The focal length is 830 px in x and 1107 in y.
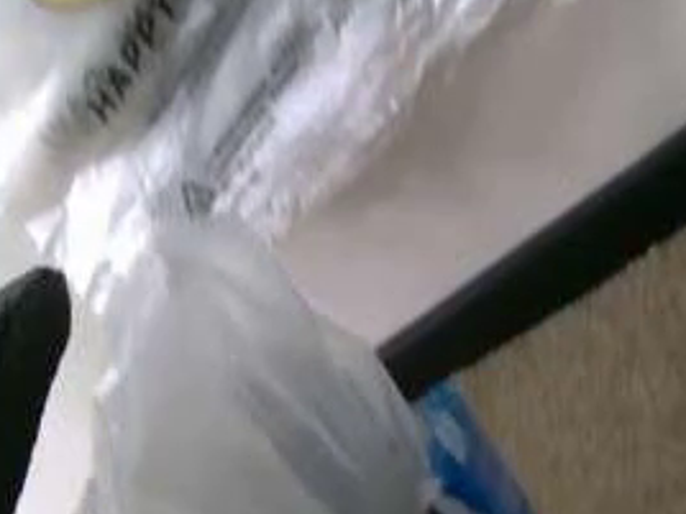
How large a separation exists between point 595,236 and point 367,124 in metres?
0.19

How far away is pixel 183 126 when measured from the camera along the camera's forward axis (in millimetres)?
431

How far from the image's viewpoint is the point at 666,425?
0.47 m

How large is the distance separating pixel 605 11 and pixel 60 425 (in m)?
0.54

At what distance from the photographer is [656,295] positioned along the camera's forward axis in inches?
20.09

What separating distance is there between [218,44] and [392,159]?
14.2cm

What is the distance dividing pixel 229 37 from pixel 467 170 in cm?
17.2

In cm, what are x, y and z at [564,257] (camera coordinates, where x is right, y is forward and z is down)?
(14.2, 53.8, 0.0)

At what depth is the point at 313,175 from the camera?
0.42 metres

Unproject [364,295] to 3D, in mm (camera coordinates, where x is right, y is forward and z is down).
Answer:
(15, 588, 20)

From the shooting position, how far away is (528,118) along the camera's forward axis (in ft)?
1.58

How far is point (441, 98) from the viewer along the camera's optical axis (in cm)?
48.0

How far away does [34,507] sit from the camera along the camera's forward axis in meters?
0.84

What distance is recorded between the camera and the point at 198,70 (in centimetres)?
41.7

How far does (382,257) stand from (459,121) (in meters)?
0.10

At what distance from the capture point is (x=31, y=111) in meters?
0.43

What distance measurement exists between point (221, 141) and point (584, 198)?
0.750ft

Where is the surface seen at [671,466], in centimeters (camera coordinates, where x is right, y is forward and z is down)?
(18.2, 46.0, 8.7)
